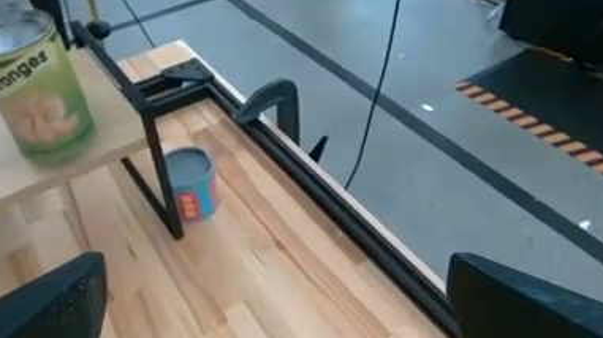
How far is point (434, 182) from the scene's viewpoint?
74.33 inches

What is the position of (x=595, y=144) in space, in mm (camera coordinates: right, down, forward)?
(1078, -88, 2050)

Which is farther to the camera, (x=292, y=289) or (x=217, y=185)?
(x=217, y=185)

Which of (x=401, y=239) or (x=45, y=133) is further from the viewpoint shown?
(x=401, y=239)

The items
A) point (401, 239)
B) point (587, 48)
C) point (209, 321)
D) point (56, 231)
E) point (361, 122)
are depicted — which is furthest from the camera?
point (587, 48)

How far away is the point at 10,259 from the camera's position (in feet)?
1.709

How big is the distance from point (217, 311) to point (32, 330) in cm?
43.1

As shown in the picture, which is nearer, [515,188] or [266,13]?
[515,188]

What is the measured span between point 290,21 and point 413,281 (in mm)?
2451

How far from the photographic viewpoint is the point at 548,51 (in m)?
2.540

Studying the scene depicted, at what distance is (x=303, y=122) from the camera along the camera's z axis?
6.994 ft

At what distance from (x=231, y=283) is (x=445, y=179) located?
1.503 meters

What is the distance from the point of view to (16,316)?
0.069 meters

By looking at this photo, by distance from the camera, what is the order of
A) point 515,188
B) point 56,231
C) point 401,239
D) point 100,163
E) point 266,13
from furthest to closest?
point 266,13
point 515,188
point 401,239
point 56,231
point 100,163

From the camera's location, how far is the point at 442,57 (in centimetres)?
250.1

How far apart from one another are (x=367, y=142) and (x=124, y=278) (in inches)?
63.33

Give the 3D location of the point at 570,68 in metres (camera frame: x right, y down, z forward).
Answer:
(1.165, -0.437, 2.423)

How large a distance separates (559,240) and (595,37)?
112.7cm

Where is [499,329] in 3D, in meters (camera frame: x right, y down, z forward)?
(0.034, 0.028, 0.094)

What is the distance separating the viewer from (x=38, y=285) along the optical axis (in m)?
0.083

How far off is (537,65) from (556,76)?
0.338 feet

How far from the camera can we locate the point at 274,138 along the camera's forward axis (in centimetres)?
65.6

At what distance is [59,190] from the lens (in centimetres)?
60.1
